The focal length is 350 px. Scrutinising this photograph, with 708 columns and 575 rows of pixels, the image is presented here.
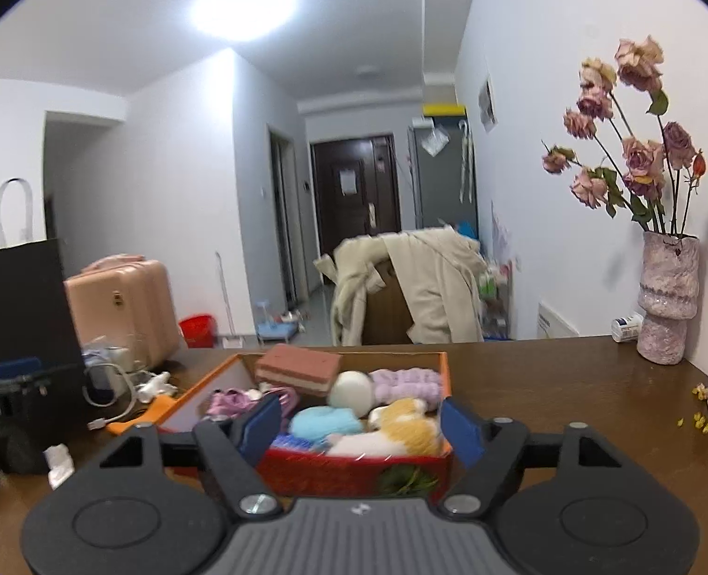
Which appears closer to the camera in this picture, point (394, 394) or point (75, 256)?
point (394, 394)

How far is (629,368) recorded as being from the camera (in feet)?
1.488

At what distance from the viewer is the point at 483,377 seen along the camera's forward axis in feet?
1.689

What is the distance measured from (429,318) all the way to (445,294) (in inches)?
3.66

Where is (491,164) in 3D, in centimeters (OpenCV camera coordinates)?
(92.6, -85.6, 214.5)

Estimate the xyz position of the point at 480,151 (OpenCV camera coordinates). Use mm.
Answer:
(965, -1077, 2434)

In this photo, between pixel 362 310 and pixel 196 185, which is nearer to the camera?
pixel 362 310

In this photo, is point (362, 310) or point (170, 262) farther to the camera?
point (170, 262)

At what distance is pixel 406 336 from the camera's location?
1172 millimetres

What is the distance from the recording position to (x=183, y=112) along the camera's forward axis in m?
2.571

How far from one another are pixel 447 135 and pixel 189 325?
2.790 meters

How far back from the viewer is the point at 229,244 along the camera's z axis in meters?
2.781

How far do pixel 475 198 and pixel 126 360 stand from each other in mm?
2842

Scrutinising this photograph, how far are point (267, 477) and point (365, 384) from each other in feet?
0.611

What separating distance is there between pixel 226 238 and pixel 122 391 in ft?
7.876

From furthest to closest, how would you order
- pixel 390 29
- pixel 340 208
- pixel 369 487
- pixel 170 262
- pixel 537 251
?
pixel 340 208 > pixel 170 262 > pixel 390 29 > pixel 537 251 > pixel 369 487

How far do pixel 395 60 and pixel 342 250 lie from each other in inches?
116.94

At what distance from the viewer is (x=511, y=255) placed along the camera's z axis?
1873 millimetres

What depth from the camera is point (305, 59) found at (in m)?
2.940

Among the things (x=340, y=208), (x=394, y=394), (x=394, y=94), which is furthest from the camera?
(x=340, y=208)

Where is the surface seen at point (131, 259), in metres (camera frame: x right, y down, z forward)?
(-0.485, -0.073, 0.648)

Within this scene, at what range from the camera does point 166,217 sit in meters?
2.804

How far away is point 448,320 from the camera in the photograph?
109.4 centimetres
